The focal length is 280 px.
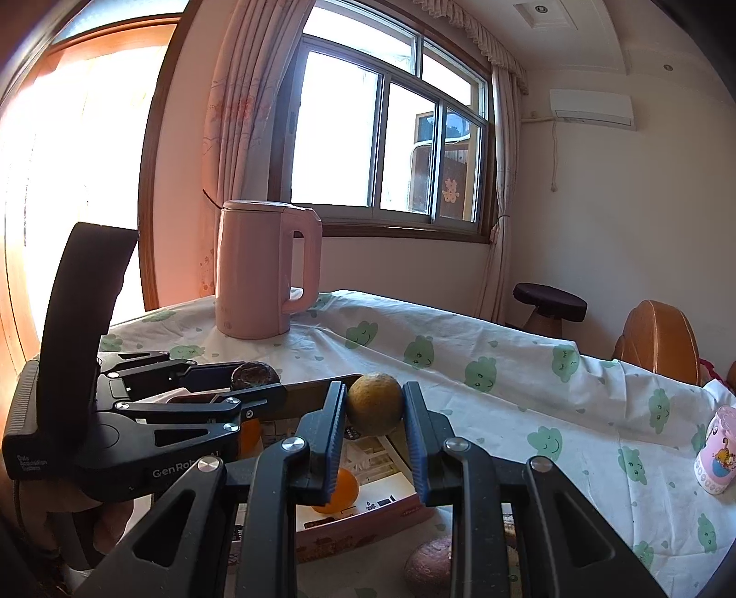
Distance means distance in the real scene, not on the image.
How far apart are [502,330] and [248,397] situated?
0.35 meters

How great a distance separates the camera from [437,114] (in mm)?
1544

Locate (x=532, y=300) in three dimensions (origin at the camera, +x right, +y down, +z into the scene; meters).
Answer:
(1.128, -0.117, 1.748)

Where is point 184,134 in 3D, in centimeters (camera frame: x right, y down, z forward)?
(-68.9, -67.4, 70.4)

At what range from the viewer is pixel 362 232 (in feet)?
4.59

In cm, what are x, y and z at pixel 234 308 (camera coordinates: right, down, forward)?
(-21.9, -1.3, 41.5)

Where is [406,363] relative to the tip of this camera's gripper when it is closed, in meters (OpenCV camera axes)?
(0.048, 0.028, 0.261)

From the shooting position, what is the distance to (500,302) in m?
2.25

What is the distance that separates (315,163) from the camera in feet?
3.97

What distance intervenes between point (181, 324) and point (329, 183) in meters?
1.12

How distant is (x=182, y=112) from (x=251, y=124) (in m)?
0.30

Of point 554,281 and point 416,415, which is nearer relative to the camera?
point 416,415

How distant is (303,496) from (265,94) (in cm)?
119.3

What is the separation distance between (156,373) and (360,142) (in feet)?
5.03

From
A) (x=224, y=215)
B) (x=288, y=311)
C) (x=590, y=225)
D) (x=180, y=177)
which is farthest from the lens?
(x=590, y=225)

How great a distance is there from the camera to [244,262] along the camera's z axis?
39.5 centimetres

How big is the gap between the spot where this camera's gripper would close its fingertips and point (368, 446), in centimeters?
14.1

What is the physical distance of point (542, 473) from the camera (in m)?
0.06

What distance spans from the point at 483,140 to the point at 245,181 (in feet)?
6.42

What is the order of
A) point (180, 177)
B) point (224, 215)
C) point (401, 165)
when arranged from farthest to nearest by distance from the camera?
point (401, 165) > point (180, 177) > point (224, 215)

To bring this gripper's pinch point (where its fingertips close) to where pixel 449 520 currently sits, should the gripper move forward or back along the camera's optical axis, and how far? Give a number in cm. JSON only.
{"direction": "forward", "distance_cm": 4.0}

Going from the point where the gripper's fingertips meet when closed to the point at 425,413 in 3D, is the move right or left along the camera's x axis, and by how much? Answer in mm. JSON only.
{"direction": "right", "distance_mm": 18}

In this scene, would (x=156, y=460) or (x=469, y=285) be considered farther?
(x=469, y=285)

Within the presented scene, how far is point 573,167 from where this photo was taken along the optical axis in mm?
1672

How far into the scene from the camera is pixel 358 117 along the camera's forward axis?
4.106ft

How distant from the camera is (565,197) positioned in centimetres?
181.3
